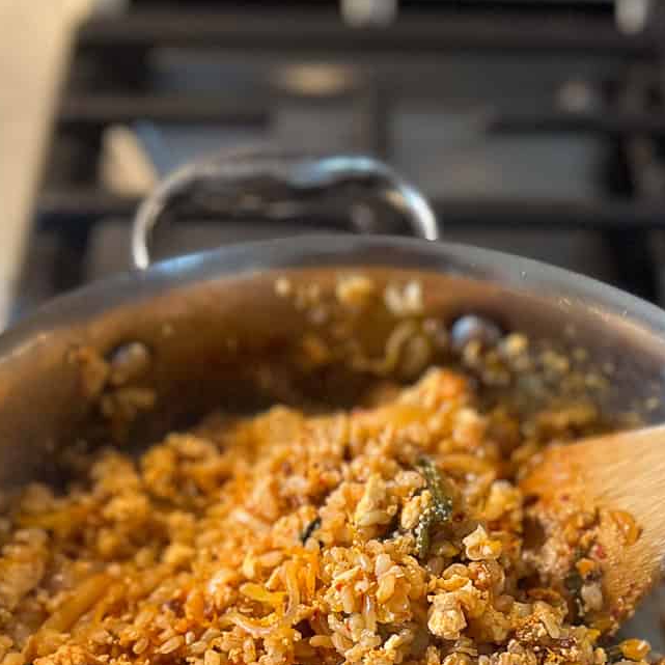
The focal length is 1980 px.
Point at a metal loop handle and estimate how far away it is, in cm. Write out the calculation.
Position in the image: (283, 192)
Edges: (141, 202), (420, 192)
Span in pixels = √((420 − 141)² + (202 − 192)²) = 279 px
Real span ≈ 9.2 cm
Distance from the camera = focal length × real span ÷ span in pixels = 1980 × 9.2 ÷ 279 = 65.3 cm
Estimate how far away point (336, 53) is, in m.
0.78
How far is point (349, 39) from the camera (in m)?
0.77
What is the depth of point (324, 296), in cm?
61.0
